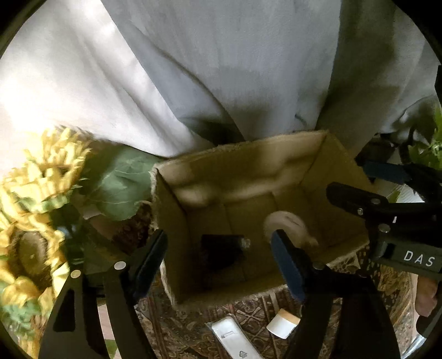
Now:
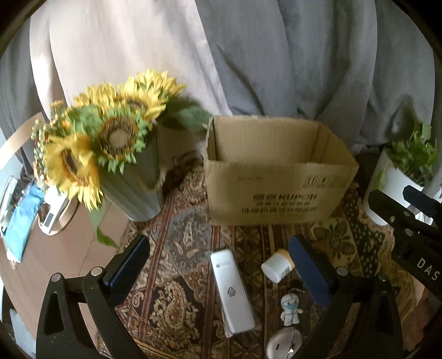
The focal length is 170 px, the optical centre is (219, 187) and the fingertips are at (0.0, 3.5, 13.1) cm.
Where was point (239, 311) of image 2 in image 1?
out of view
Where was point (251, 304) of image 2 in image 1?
[263, 356]
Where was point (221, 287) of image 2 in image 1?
[232, 353]
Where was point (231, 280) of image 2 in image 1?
[240, 345]
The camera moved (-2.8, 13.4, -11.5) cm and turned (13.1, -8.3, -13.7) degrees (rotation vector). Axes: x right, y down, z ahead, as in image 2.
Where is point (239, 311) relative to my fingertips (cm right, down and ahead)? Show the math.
Match in image 1: out of view, so can't triangulate
Depth by eye ≈ 18.8 cm
Right of the camera ≈ 2.8 cm
Down from the camera ≈ 17.1 cm
From the fingertips = (right, down, depth) - fingertips = (2.8, 17.1, 18.8) - (0.0, 3.5, 13.1) = (2.8, 13.6, 5.7) cm
Is that point where the fingertips would close? no
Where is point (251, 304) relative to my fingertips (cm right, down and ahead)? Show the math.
Match in image 1: (263, 356)
Lens distortion: too large to triangulate
Depth by eye ≈ 19.6 cm
Right of the camera ≈ 4.6 cm
Down from the camera ≈ 16.7 cm
From the fingertips = (right, down, depth) - fingertips = (4.6, 16.7, 19.6) - (0.0, 3.5, 13.1) = (4.6, 13.2, 6.5) cm
Is that point where the fingertips would close? no
